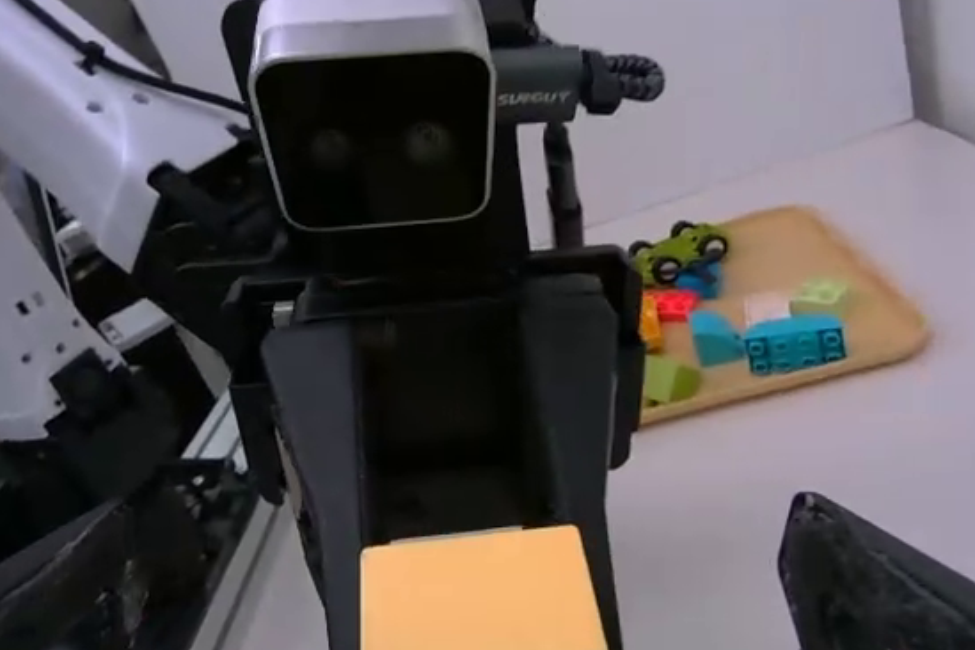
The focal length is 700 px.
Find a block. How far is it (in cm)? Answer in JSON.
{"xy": [483, 601], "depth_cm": 9.1}
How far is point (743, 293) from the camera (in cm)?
59.4
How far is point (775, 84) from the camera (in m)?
0.776
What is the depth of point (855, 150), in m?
0.765
